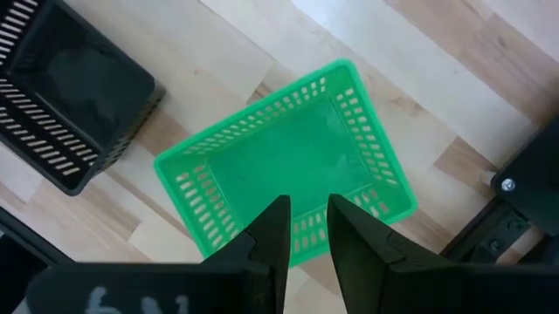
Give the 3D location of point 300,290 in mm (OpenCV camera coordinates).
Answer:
(17, 125, 270)

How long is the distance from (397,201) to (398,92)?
0.094 meters

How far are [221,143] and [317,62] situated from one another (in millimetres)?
105

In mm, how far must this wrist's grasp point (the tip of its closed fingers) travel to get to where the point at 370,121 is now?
101

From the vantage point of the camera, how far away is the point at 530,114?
230 mm

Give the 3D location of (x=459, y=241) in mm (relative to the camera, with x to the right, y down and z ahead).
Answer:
(153, 70, 243)

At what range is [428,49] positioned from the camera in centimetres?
22.9

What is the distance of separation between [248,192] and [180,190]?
68 mm

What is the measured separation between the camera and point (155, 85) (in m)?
0.222

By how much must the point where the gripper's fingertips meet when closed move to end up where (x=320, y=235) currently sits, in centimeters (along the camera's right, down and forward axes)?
(2.0, 4.1, 11.6)

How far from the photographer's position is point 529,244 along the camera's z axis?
0.244 m

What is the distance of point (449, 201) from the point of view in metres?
0.246

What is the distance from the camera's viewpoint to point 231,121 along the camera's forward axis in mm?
191

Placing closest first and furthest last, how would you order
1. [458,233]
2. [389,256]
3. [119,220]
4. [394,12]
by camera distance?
[389,256], [394,12], [458,233], [119,220]

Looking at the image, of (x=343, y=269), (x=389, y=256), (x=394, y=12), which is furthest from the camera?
(x=394, y=12)

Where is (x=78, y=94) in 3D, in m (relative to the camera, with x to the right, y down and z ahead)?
(-0.189, -0.060, 0.261)

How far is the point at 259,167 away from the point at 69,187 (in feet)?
0.489

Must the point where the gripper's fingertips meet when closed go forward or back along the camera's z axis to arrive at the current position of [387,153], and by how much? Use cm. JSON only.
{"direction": "forward", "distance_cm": 7.8}

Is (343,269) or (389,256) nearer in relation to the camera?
(389,256)

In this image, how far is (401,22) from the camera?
22.8 centimetres

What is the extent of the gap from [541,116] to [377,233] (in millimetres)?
249

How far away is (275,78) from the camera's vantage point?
0.243 m

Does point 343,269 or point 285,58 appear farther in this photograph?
point 285,58

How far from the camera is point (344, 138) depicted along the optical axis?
245 millimetres

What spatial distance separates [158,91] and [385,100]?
190mm

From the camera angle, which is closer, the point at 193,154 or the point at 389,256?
the point at 389,256

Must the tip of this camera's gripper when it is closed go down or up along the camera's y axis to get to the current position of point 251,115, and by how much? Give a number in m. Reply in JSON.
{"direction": "up", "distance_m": 0.049}
